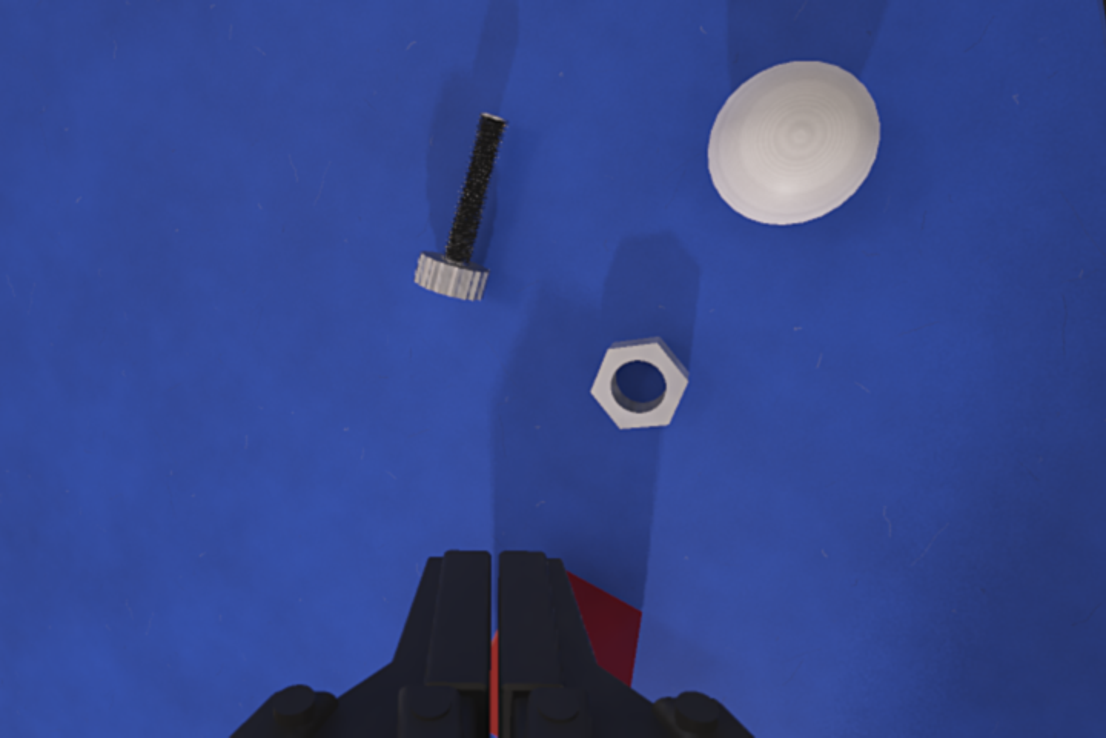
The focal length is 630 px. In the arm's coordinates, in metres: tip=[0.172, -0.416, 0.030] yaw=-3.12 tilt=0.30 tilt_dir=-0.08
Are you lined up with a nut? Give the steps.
Nut: pixel (627, 406)
Going straight down, the gripper lands at: (597, 424)
Offset right in the image ≈ 0.010 m
Offset up in the image ≈ 0.010 m
Image right, in the arm's axes = (cos(yaw), sin(yaw)) = (cos(-3.12), sin(-3.12)) = (-1.000, -0.022)
Image up, in the arm's axes = (-sin(yaw), cos(yaw)) = (0.022, -1.000)
Move = offset right × image right + offset up × image up = 0.010 × (-1.000, -0.022) + 0.010 × (0.022, -1.000) = (-0.010, -0.010) m
Target = tip + move = (0.172, -0.416) + (-0.010, -0.010) = (0.162, -0.426) m
Length of the move = √((-0.010)² + (-0.010)²) = 0.014 m
Lined up (within 0.02 m)? 0.014 < 0.02, so yes
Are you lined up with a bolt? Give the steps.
Bolt: pixel (456, 262)
Going straight down, the gripper lands at: (597, 424)
Offset right in the image ≈ -0.045 m
Offset up in the image ≈ 0.055 m
Image right, in the arm's axes = (cos(yaw), sin(yaw)) = (cos(-3.12), sin(-3.12)) = (-1.000, -0.022)
Image up, in the arm's axes = (-sin(yaw), cos(yaw)) = (0.022, -1.000)
Move = offset right × image right + offset up × image up = -0.045 × (-1.000, -0.022) + 0.055 × (0.022, -1.000) = (0.046, -0.054) m
Target = tip + move = (0.172, -0.416) + (0.046, -0.054) = (0.218, -0.470) m
Length of the move = √(0.046² + (-0.054)²) = 0.071 m
Lined up (within 0.02 m)? 0.071 ≥ 0.02, so no
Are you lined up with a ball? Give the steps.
Ball: pixel (793, 142)
Going straight down, the gripper lands at: (597, 424)
Offset right in the image ≈ 0.048 m
Offset up in the image ≈ 0.084 m
Image right, in the arm's axes = (cos(yaw), sin(yaw)) = (cos(-3.12), sin(-3.12)) = (-1.000, -0.022)
Image up, in the arm's axes = (-sin(yaw), cos(yaw)) = (0.022, -1.000)
Move = offset right × image right + offset up × image up = 0.048 × (-1.000, -0.022) + 0.084 × (0.022, -1.000) = (-0.046, -0.085) m
Target = tip + move = (0.172, -0.416) + (-0.046, -0.085) = (0.126, -0.501) m
Length of the move = √((-0.046)² + (-0.085)²) = 0.097 m
Lined up (within 0.02 m)? 0.097 ≥ 0.02, so no
